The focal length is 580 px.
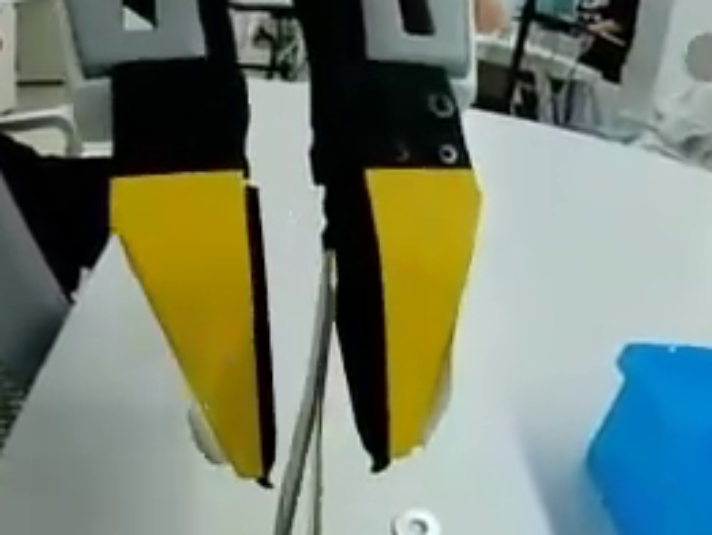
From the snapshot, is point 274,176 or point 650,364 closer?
point 650,364

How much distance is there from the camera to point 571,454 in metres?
0.222

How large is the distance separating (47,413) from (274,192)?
24.6cm

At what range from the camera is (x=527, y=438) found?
227 mm

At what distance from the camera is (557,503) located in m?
0.198

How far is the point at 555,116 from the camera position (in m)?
2.342

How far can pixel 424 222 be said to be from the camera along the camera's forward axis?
9.2 cm

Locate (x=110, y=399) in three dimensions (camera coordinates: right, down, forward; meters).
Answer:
(-0.095, 0.050, 0.205)

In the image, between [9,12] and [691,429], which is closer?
[691,429]

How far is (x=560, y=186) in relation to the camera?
1.785 feet

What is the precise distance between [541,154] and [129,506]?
0.599 m

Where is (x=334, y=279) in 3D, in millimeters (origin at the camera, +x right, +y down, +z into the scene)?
(-4, 2, 100)

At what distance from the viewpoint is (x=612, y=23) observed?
171.8cm

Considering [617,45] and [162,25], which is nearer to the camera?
[162,25]

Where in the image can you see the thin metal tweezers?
(293, 495)

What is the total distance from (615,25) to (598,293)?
1777 mm

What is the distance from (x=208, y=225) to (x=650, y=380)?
171mm

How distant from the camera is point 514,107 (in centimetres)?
237.2
